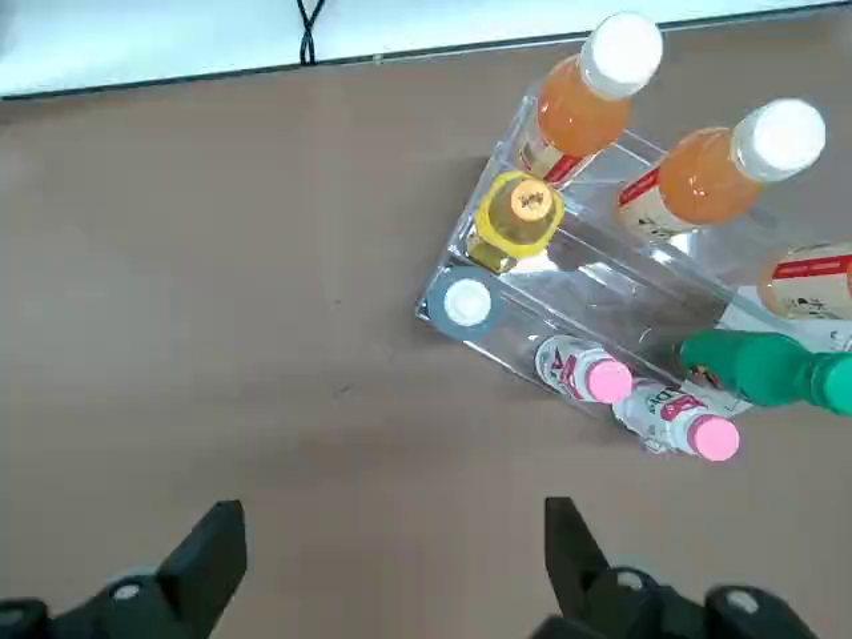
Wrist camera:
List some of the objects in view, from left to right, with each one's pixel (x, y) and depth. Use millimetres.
blue bottle white cap: [462, 302]; 434 mm
yellow bottle: [519, 213]; 346 mm
orange juice bottle: [583, 105]; 314 mm
clear plastic tray: [594, 280]; 615 mm
white bottle pink cap: [610, 381]; 451 mm
orange juice bottle: [711, 176]; 314 mm
white bottle pink cap: [714, 438]; 453 mm
green bottle: [766, 369]; 421 mm
orange juice bottle: [811, 281]; 393 mm

